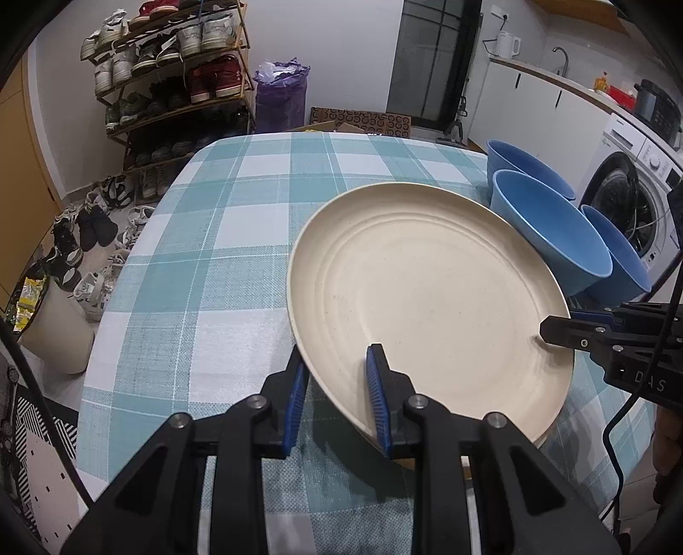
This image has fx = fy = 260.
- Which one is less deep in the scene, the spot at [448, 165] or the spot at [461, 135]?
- The spot at [448, 165].
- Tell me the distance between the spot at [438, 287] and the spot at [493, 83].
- 2.109 m.
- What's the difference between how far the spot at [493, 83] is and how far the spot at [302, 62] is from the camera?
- 0.413 m.
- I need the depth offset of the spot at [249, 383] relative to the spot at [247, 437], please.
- 0.099 m.
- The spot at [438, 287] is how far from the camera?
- 0.166 m.
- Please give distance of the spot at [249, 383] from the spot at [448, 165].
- 0.466 m.
